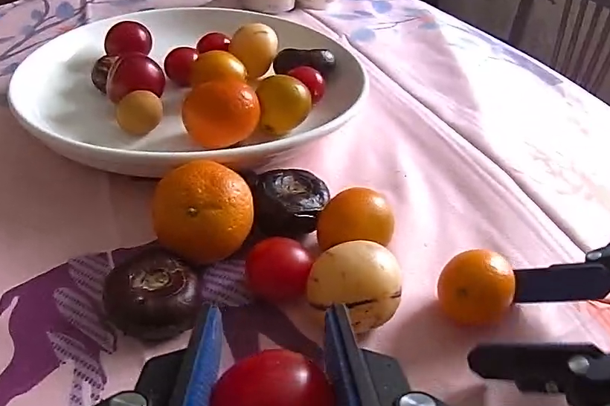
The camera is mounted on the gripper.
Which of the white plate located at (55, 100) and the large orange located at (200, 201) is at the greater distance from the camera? The white plate.
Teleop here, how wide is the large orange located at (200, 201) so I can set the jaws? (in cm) 4.6 cm.
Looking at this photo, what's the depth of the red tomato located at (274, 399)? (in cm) 9.8 cm.
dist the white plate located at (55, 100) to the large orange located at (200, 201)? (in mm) 183 mm.
